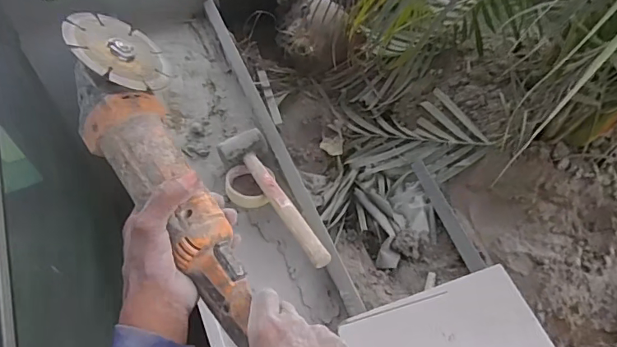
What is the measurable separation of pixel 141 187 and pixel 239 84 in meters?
0.555

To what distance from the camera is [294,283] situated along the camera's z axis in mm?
752

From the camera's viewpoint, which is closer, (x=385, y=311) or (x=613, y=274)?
(x=385, y=311)

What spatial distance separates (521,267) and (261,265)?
1.426 ft

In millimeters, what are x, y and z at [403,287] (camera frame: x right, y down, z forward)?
(167, 203, 861)

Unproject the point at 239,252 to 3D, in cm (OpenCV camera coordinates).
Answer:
(-11.4, 13.1, 78.1)

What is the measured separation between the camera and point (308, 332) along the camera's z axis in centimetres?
37.6

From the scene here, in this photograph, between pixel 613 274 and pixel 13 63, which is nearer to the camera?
pixel 613 274

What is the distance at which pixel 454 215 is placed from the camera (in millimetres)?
892

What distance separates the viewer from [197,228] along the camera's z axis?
41.1cm

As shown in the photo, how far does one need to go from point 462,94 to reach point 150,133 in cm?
70.9

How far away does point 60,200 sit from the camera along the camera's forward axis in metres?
0.984

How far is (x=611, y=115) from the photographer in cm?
73.0

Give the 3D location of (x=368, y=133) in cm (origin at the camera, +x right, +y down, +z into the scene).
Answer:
(12.3, -8.3, 102.6)

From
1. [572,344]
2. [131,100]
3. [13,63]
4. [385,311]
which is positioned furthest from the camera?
[13,63]

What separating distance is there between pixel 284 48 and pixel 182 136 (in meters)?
0.318

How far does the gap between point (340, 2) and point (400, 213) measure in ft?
1.310

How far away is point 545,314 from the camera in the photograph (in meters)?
0.804

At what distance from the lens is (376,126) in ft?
3.394

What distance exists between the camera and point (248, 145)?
32.60 inches

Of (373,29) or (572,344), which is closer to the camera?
(572,344)

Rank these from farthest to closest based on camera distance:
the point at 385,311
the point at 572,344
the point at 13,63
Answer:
the point at 13,63 → the point at 572,344 → the point at 385,311

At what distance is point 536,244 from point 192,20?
0.820 m
